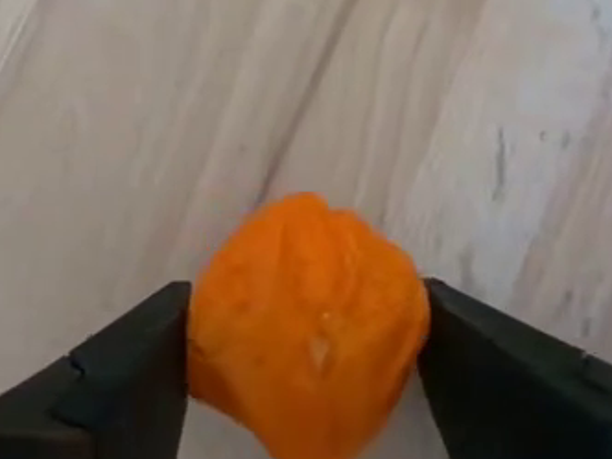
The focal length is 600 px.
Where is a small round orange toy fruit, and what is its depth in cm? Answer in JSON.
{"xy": [306, 329], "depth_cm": 8.4}
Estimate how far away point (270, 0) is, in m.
0.127
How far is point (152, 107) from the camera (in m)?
0.127
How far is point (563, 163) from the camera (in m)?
0.110
